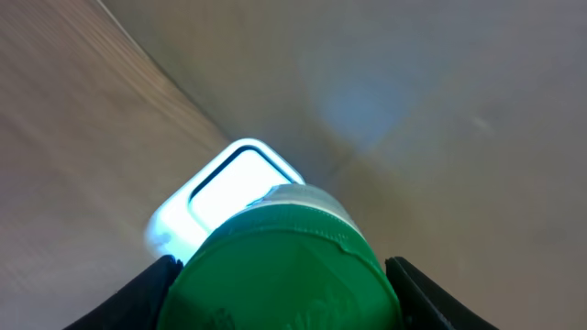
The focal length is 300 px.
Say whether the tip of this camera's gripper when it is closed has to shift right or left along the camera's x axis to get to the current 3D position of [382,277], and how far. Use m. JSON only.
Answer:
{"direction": "right", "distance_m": 0.023}

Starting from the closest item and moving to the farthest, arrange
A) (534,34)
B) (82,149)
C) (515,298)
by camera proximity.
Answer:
(534,34) → (515,298) → (82,149)

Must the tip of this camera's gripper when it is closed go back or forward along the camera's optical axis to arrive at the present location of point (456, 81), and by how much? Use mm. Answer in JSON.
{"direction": "forward", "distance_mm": 108}

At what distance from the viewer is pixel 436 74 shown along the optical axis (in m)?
0.21

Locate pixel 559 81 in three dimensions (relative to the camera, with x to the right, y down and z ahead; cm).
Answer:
(15.6, -4.8, 17.1)

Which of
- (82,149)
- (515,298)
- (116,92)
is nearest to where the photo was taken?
(515,298)

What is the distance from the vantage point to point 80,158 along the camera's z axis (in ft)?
0.98

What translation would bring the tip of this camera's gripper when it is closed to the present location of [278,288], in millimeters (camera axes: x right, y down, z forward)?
(-3, -5, -25)

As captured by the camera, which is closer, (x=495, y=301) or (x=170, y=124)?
(x=495, y=301)

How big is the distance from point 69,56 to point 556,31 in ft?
1.51

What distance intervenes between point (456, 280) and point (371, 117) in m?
0.18

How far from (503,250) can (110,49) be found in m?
0.49

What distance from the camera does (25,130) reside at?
0.29 meters

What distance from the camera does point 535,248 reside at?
9.01 inches

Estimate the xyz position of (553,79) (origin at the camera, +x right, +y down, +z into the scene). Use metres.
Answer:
(0.153, -0.049, 0.172)

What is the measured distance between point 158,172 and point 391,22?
10.53 inches

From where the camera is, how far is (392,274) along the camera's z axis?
0.09 metres

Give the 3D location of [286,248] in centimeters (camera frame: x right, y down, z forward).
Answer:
(-0.1, 2.0, 7.1)

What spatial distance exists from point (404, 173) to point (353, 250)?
0.692ft

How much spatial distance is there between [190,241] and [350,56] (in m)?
0.20

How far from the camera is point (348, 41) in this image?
23.6cm

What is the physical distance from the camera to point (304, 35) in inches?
10.09

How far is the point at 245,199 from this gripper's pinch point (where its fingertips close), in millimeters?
172

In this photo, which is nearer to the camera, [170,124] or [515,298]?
[515,298]

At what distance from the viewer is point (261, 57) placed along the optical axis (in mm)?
299

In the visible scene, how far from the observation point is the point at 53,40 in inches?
14.21

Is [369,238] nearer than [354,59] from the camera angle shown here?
No
